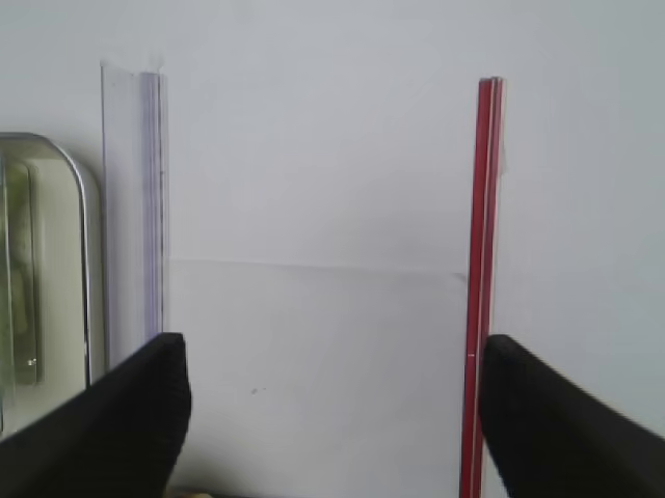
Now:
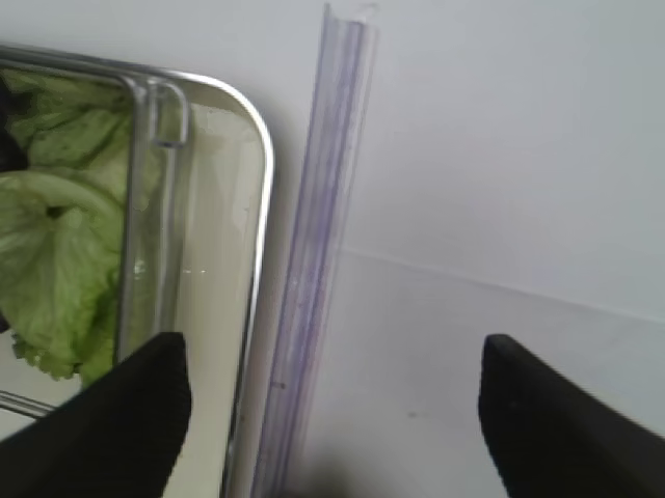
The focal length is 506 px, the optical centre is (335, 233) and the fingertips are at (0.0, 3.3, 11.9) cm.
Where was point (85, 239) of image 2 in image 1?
out of view
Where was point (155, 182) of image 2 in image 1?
out of view
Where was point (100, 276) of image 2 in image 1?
out of view
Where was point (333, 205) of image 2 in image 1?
[155, 222]
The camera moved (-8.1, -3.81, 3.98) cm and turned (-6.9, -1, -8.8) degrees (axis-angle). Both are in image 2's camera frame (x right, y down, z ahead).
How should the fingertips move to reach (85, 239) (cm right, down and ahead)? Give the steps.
Same point in image 1: out of view, so can't triangulate
Depth by eye ≈ 20.3 cm
Right of the camera = (x − centre x) × depth / focal length = (85 − 335) × 20.3 / 506 = -10.0 cm
Down from the camera = (y − centre y) × depth / focal length = (239 − 233) × 20.3 / 506 = 0.2 cm
Offset = (right, down, depth) − fingertips = (-10.0, 0.2, 20.3) − (0.0, 3.3, 11.9) = (-10.0, -3.1, 8.4) cm
Is that point where the fingertips would close? no
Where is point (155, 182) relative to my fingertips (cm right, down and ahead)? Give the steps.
Same point in image 1: out of view, so can't triangulate
Depth by eye ≈ 18.9 cm
Right of the camera = (x − centre x) × depth / focal length = (155 − 335) × 18.9 / 506 = -6.7 cm
Down from the camera = (y − centre y) × depth / focal length = (182 − 233) × 18.9 / 506 = -1.9 cm
Offset = (right, down, depth) − fingertips = (-6.7, -1.9, 18.9) − (0.0, 3.3, 11.9) = (-6.7, -5.2, 7.0) cm
Is that point where the fingertips would close? no
